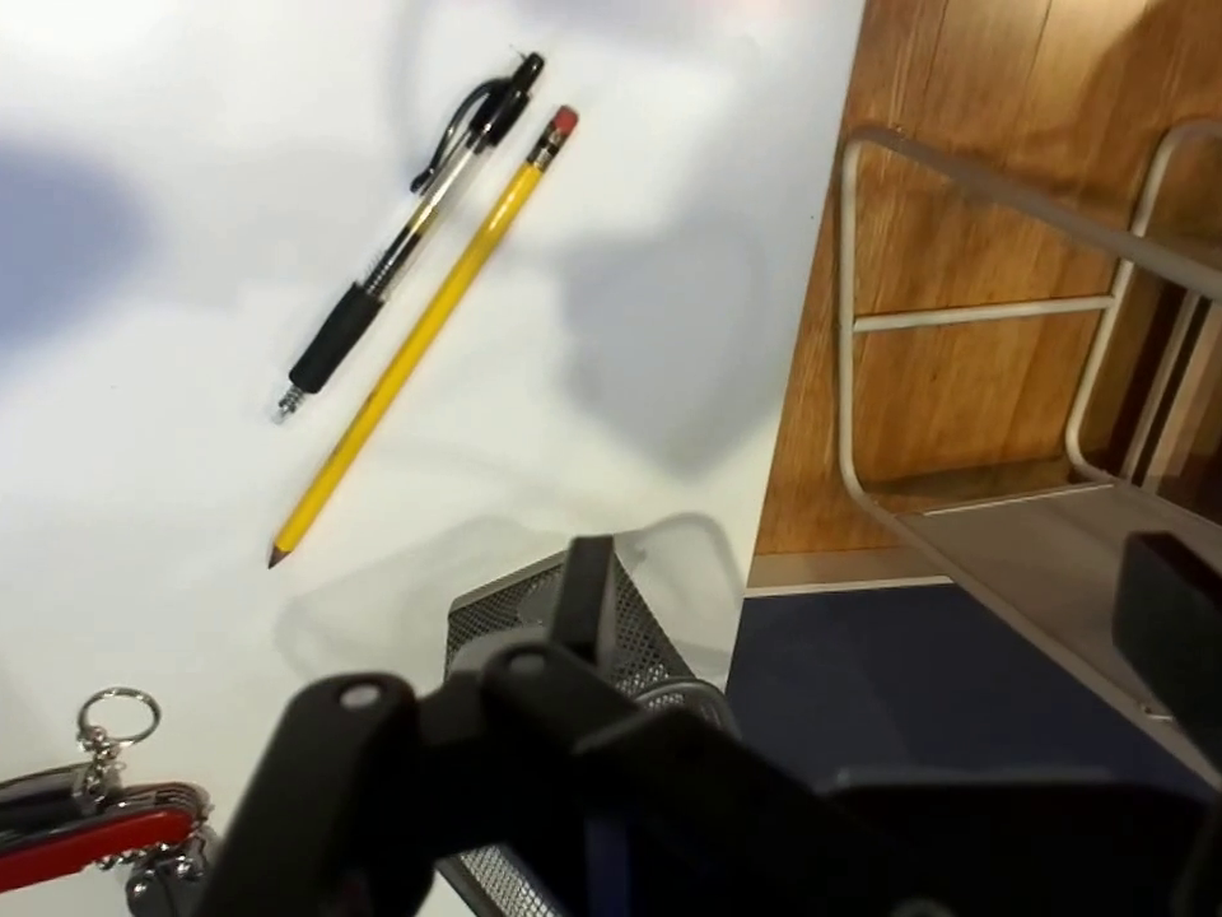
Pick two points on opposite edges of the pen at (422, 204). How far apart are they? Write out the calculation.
Physical span ≈ 14.0 cm
Edge pixels: (276, 410), (531, 53)
Span in the image = √((531 - 276)² + (410 - 53)²) = 439 px
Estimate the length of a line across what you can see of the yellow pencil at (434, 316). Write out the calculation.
Physical span ≈ 19.1 cm
Edge pixels: (268, 567), (572, 109)
Span in the image = √((572 - 268)² + (567 - 109)²) = 550 px
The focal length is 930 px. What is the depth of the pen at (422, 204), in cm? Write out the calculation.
Depth = focal length × physical span / span in the image = 930 × 14.0 / 439 = 29.7 cm
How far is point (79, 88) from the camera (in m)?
0.256
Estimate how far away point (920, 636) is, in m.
1.265
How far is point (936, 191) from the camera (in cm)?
119.2
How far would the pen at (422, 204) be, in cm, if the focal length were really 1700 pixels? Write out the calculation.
Depth = focal length × physical span / span in the image = 1700 × 14.0 / 439 = 54.2 cm
